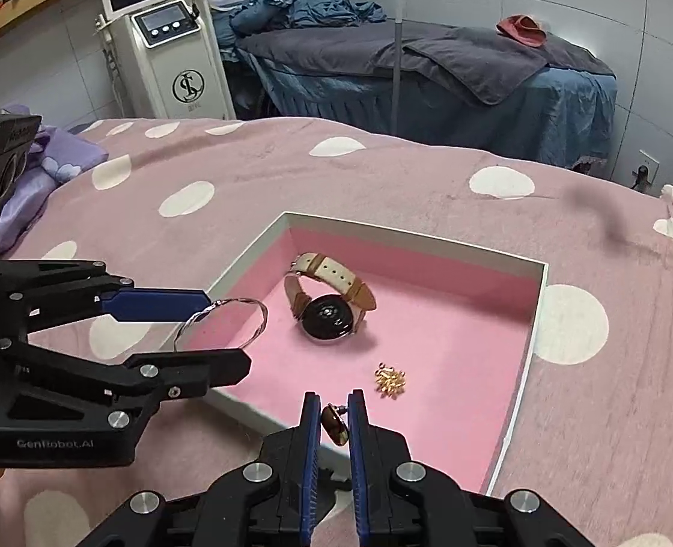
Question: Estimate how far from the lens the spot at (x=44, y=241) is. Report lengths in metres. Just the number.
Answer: 0.403

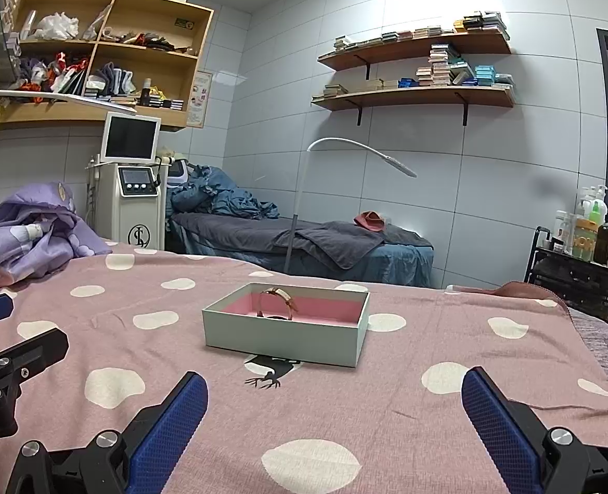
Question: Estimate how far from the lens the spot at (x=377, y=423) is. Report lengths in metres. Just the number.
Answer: 0.228

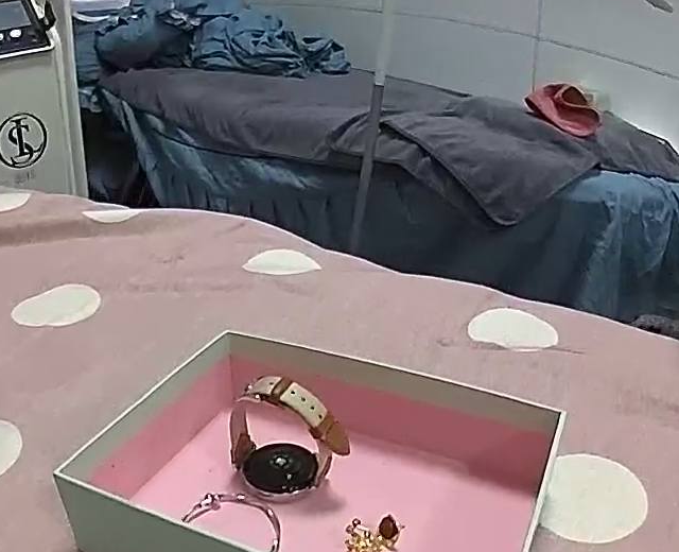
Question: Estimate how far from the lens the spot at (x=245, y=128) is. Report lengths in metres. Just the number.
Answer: 1.338

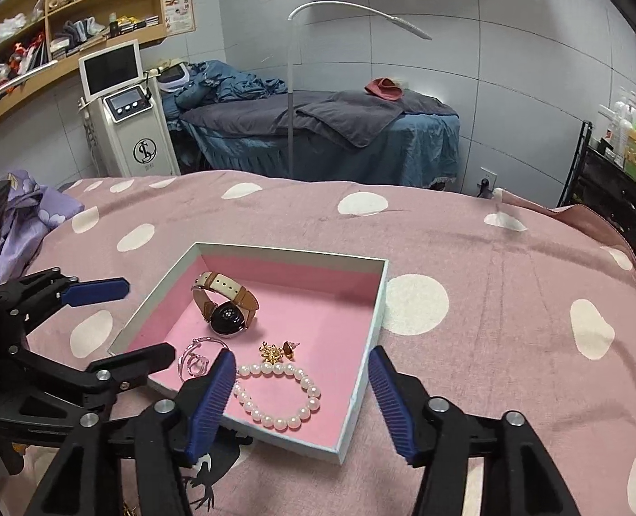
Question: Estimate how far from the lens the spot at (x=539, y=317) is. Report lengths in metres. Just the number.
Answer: 0.187

